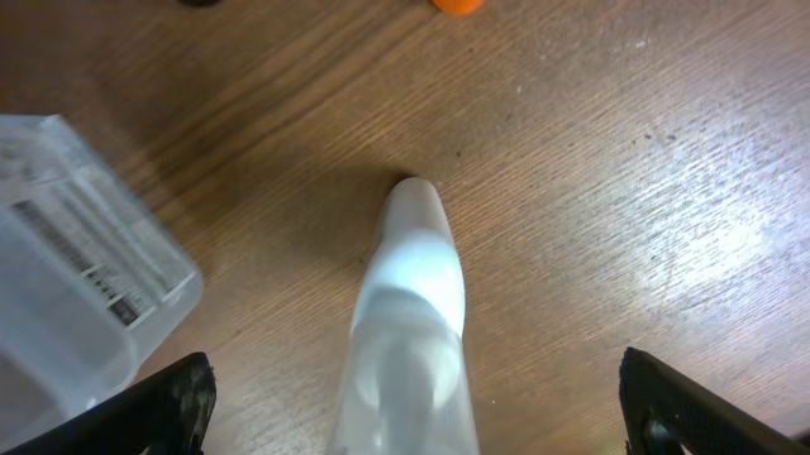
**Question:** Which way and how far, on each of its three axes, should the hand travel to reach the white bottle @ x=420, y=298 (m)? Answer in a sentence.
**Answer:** The fingertips need to go 0.005 m right, 0.010 m up and 0.016 m forward.

